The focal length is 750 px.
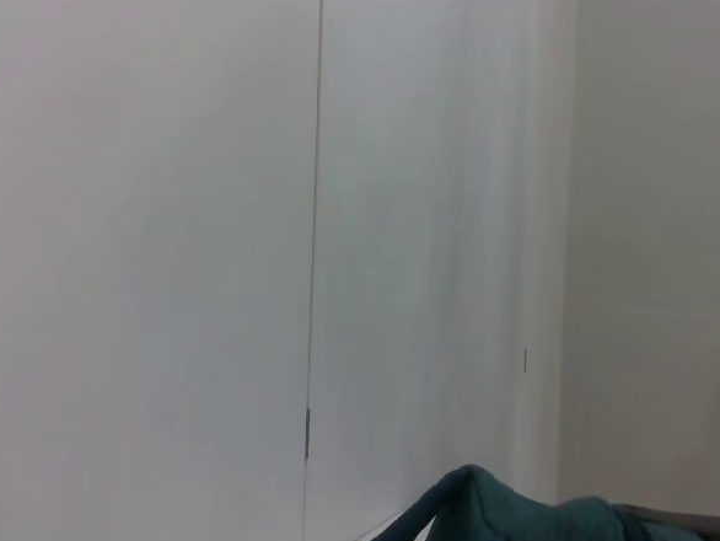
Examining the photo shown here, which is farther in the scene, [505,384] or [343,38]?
[505,384]

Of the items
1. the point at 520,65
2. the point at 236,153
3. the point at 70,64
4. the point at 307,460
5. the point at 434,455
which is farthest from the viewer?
the point at 520,65

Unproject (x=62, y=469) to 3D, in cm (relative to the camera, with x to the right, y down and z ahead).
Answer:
(-16.1, 10.7, 40.4)

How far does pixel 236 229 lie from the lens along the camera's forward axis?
1.758 ft

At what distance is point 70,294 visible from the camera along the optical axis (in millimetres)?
404

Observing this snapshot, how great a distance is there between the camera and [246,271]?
0.549m

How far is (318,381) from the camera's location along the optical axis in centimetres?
65.7

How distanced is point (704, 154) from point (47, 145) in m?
1.444

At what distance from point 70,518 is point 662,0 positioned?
155.9 cm

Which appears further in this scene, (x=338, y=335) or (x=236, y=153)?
(x=338, y=335)

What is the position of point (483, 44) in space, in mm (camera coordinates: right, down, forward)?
(168, -307, 1030)

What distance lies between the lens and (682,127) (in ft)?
5.098

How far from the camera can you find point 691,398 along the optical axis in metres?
1.553

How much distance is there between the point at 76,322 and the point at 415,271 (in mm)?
488

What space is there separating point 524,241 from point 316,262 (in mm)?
713

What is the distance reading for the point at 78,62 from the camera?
40.2cm

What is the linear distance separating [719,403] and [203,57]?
1.386 metres

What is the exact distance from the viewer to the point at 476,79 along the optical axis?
39.65 inches

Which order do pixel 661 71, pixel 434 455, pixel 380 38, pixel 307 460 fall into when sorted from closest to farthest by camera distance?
pixel 307 460 → pixel 380 38 → pixel 434 455 → pixel 661 71

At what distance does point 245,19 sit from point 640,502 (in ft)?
4.668

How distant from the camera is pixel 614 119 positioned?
161.0 centimetres

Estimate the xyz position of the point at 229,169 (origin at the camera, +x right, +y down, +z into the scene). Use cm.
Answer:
(-9.2, -7.1, 52.6)
